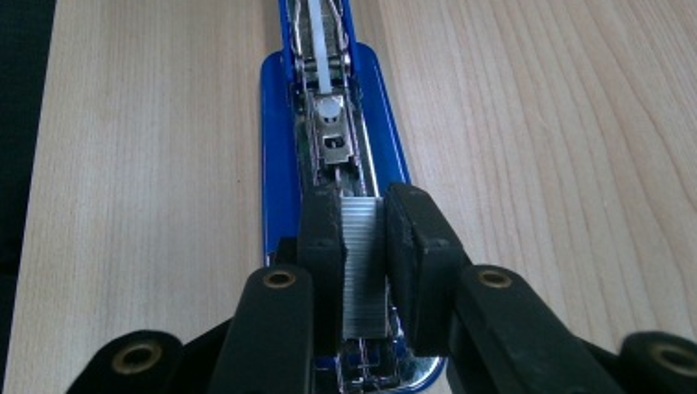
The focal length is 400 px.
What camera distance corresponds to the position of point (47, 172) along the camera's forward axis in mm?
155

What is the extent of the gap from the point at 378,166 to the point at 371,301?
0.06 m

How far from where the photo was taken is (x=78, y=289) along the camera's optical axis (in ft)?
0.46

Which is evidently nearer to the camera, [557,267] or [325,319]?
[325,319]

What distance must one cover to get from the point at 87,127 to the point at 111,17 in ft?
0.19

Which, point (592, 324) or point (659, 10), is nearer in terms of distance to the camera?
point (592, 324)

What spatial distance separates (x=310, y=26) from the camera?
0.14 m

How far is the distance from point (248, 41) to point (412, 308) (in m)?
0.15

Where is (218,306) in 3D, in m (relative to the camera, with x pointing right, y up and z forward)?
(-0.046, -0.039, 0.141)

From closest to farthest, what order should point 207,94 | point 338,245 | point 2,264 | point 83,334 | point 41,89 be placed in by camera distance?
1. point 338,245
2. point 83,334
3. point 207,94
4. point 41,89
5. point 2,264

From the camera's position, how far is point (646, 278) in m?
0.15

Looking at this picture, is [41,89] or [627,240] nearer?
[627,240]

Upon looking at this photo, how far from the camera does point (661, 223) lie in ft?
0.51

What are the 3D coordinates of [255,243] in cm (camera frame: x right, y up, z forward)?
(-3.5, -1.8, 14.8)

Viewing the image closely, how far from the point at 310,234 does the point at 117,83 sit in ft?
0.46

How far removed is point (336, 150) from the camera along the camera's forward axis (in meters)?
0.12

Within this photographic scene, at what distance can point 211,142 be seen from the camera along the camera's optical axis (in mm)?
161

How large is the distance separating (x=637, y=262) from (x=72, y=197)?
21.5 cm

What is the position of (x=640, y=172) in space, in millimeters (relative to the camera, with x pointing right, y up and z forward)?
(115, 10, 162)

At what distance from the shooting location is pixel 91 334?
137mm

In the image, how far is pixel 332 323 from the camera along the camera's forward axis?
0.08 m

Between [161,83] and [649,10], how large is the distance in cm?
22.2

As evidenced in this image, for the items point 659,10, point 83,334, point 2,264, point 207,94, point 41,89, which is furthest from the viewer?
point 2,264
